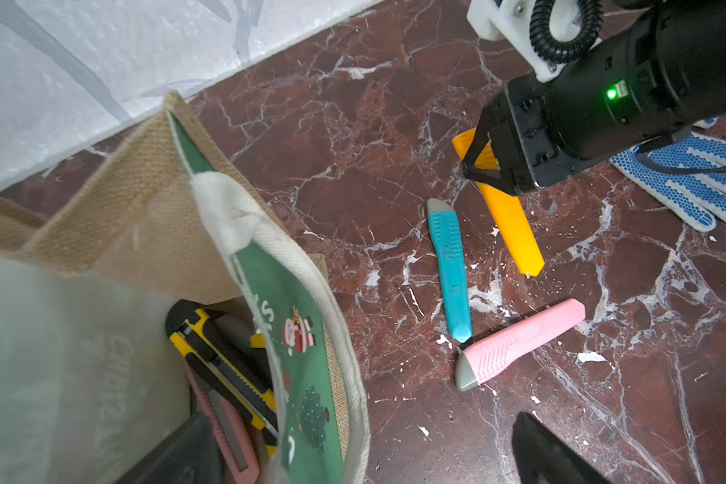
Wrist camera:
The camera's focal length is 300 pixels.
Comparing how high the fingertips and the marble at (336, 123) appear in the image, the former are lower.
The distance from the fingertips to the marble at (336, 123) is 0.397 m.
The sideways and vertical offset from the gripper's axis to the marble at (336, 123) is 0.040 m left and 0.062 m up.
